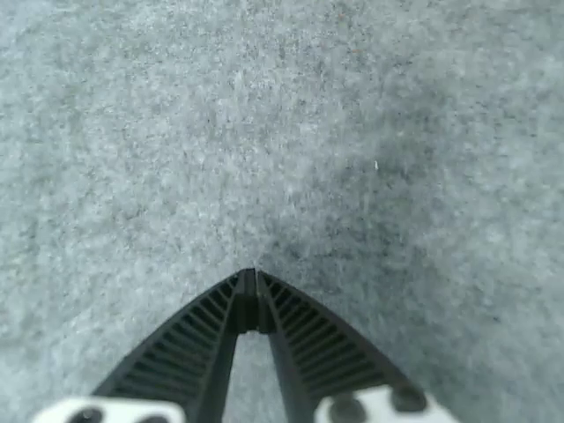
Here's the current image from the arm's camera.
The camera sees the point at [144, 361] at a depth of 9 centimeters.
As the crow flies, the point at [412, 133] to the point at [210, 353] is 13 centimeters.
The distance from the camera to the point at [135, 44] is 19 centimeters.
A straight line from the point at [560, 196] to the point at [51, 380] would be 22 centimeters long.
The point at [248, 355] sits 15 centimeters from the camera.
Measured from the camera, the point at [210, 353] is 9 centimeters away.
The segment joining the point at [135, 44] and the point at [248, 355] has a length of 15 centimeters.
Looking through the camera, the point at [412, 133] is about 17 centimeters away.
